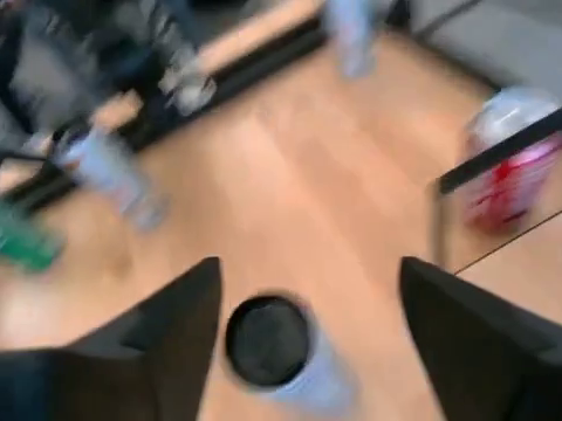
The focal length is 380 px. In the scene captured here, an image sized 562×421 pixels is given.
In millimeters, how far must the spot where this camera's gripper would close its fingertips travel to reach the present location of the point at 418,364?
261

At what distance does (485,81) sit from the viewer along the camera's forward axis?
1.559 feet

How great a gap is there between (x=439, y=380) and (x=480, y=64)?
1.690ft

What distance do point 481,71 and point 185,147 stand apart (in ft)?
1.381

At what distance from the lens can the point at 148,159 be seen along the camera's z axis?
597 millimetres

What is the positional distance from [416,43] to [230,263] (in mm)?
414

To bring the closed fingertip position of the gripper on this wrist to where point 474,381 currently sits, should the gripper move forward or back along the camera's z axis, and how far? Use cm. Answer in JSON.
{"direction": "back", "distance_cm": 3.6}

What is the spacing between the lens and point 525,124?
277 millimetres

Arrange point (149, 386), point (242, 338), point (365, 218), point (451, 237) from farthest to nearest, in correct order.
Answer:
point (365, 218)
point (451, 237)
point (242, 338)
point (149, 386)

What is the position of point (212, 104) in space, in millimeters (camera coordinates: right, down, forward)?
(-111, -170, 614)

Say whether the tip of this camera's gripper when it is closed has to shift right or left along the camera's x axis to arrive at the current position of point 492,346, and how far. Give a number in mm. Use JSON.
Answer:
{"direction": "right", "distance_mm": 28}

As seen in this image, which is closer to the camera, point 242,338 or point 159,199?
point 242,338

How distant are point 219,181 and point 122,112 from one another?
0.975 feet

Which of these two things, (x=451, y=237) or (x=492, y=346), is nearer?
(x=492, y=346)

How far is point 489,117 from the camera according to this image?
0.289 metres

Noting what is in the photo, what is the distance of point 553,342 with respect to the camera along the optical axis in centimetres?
6.1

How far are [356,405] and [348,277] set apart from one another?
0.381ft

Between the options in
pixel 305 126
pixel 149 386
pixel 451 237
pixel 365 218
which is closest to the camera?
pixel 149 386

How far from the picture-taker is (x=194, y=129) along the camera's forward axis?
60.5cm

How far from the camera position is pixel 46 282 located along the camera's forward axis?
0.510 metres

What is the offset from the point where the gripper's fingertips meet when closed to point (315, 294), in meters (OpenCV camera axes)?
(0.025, 0.065, 0.275)

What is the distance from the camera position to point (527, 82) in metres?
0.453

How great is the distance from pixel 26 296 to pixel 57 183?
193 millimetres

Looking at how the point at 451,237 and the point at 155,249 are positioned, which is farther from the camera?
the point at 155,249

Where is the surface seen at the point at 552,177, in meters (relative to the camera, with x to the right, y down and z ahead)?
(0.267, -0.033, 0.377)

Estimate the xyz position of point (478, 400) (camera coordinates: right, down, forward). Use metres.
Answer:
(0.037, 0.036, 0.072)

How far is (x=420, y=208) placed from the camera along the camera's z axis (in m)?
0.403
